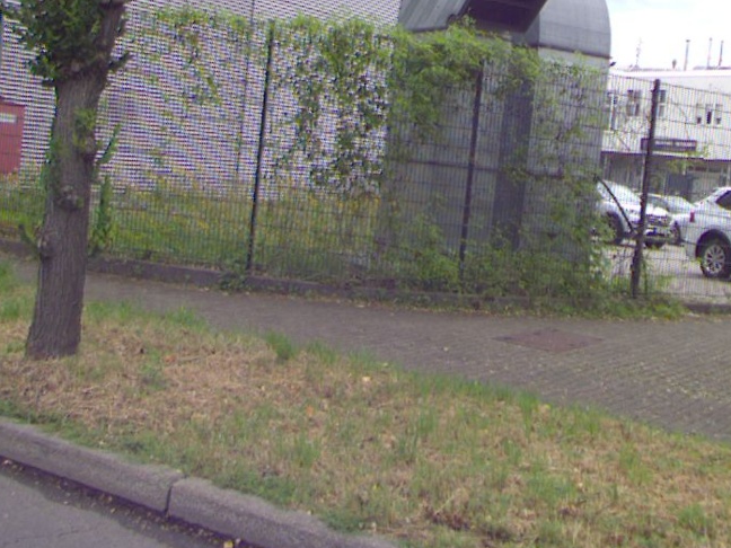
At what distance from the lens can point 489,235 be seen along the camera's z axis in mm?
12761

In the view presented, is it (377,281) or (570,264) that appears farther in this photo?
(570,264)

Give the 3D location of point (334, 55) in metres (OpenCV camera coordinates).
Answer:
(-0.31, -2.16, 11.30)

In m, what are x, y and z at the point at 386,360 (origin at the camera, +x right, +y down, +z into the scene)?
(0.16, 0.60, 8.15)

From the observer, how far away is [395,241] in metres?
11.7

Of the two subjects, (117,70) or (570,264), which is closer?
(117,70)

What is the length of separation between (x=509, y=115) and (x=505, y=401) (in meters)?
5.51

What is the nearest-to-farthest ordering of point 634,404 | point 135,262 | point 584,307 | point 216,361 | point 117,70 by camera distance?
point 117,70 → point 216,361 → point 634,404 → point 135,262 → point 584,307

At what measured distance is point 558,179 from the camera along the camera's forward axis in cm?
1236

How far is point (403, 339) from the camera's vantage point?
9.65m

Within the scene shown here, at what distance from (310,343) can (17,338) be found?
101 inches

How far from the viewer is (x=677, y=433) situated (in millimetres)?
7056

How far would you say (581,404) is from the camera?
7611 millimetres

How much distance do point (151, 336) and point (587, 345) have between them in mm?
4391

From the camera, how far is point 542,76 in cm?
1187

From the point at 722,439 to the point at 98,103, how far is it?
4329 millimetres

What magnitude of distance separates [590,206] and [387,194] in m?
2.60

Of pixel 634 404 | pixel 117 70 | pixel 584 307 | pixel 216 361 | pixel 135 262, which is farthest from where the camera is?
pixel 584 307

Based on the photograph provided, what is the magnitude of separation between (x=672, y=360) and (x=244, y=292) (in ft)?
14.1

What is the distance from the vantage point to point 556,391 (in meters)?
8.20

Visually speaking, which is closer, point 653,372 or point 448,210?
point 653,372

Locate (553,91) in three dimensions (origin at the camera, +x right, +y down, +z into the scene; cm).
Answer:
(202, -187, 1175)

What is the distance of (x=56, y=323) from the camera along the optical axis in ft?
21.4
